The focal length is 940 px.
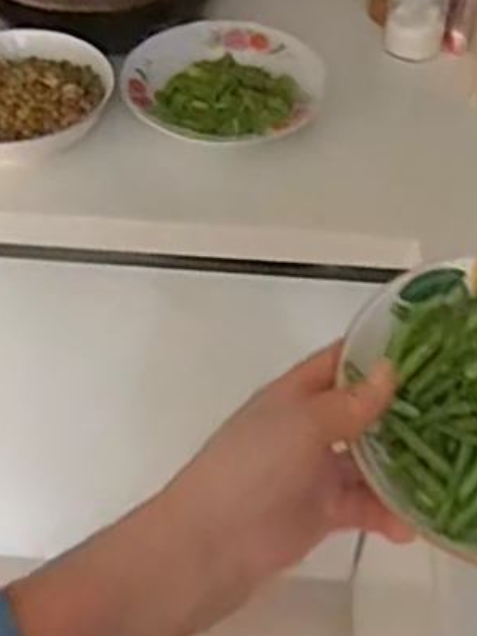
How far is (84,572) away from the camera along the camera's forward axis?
40.2 cm

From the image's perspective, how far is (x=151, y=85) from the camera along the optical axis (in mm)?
935

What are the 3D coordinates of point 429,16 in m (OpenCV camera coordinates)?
(0.198, -0.312, 0.948)

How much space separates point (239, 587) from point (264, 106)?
1.893 feet

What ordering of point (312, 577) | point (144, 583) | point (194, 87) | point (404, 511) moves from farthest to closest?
1. point (312, 577)
2. point (194, 87)
3. point (404, 511)
4. point (144, 583)

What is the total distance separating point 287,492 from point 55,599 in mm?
107

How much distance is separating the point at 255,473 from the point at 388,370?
0.080 meters

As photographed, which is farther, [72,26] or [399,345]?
[72,26]

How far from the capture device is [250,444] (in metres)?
0.440

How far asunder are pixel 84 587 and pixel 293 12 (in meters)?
1.041

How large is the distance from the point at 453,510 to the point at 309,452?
2.88 inches

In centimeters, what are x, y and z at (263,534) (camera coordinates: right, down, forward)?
(1.1, 9.5, 42.7)

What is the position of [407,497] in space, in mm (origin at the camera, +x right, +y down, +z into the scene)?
(80, 84, 453)

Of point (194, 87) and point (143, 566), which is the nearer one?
point (143, 566)

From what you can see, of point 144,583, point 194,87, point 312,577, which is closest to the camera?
point 144,583

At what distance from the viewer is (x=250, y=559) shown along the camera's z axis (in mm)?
425

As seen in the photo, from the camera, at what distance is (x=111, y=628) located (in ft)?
1.299

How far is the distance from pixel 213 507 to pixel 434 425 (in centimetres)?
12.2

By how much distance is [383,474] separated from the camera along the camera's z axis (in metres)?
0.460

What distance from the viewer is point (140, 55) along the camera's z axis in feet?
3.074

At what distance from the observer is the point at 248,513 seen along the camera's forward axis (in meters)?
0.421

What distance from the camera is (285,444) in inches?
17.28
